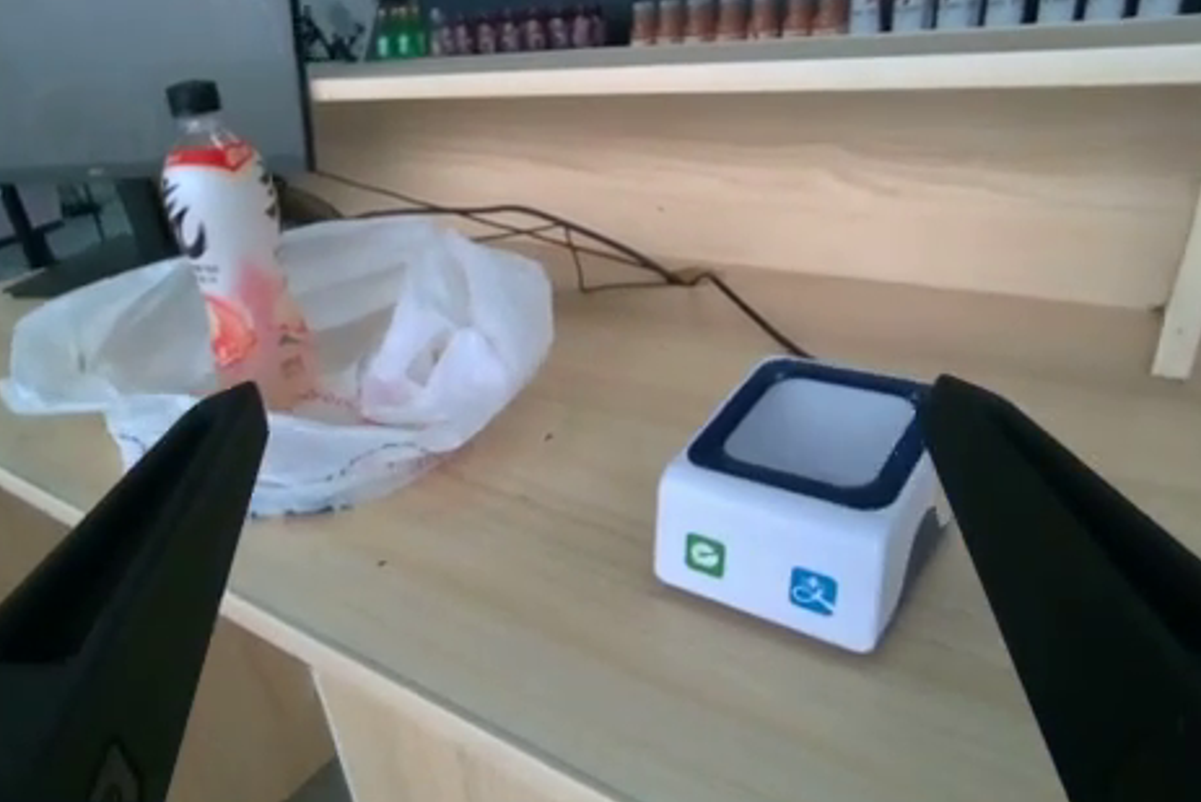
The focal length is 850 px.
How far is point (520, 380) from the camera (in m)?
0.470
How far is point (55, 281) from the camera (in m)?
0.920
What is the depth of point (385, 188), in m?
0.934
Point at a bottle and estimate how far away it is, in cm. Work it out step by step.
Location: (216, 182)
Edge pixels: (188, 259), (278, 233)
Apparent span = √((278 − 188)² + (259 − 233)²) = 94 px
Real span ≈ 5.8 cm
Depth = focal length × real span ÷ apparent span = 850 × 5.8 ÷ 94 = 52.4 cm
